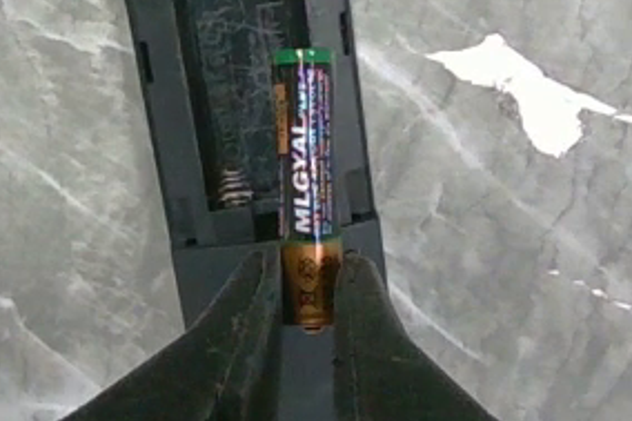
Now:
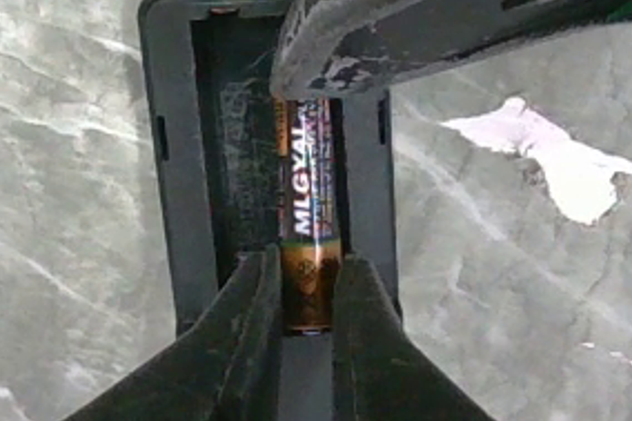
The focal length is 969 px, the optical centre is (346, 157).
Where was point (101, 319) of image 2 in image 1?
[104, 232]
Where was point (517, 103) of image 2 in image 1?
[496, 40]
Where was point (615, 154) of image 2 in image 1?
[581, 91]
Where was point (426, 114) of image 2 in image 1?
[414, 46]
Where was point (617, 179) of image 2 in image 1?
[583, 115]
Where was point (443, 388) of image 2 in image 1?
on the gripper
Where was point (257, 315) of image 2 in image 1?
on the gripper
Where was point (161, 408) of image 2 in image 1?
on the gripper
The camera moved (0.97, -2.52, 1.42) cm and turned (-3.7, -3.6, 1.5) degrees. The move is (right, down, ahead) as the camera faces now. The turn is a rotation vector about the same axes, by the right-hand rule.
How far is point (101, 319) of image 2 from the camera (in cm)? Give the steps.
In image 1: (104, 232)
Lens distortion: small
Corrected for the turn = (104, 232) rotated by (3.7, 3.6, -1.5) degrees = (170, 174)
Parallax in y = 174 - 319 = -145 px
Pixels from centre = 174 - 157 = 17 px
Depth = (focal length * move down - pixels from centre * move ahead) / parallax = (969 * (-2.52) - 17 * 1.42) / (-145) = (-2441.88 - 24.14) / (-145) = -2466.02 / (-145) = 17.0 cm
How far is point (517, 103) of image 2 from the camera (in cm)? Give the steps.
In image 1: (496, 40)
Lens distortion: small
Corrected for the turn = (496, 40) rotated by (3.7, 3.6, -1.5) degrees = (557, -31)
Parallax in y = -31 - 103 = -134 px
Pixels from centre = -31 - 157 = -188 px
Depth = (focal length * move down - pixels from centre * move ahead) / parallax = (969 * (-2.52) - (-188) * 1.42) / (-134) = (-2441.88 - (-266.96)) / (-134) = -2174.92 / (-134) = 16.2 cm
